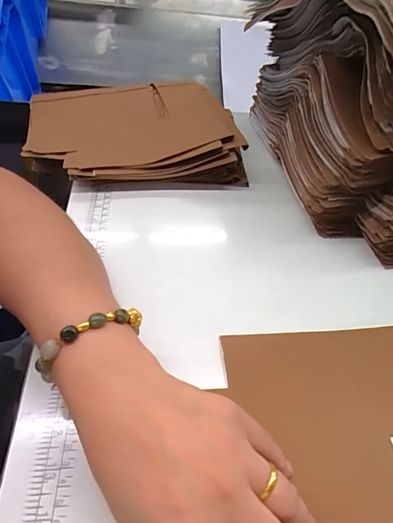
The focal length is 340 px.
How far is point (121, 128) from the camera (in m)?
0.445
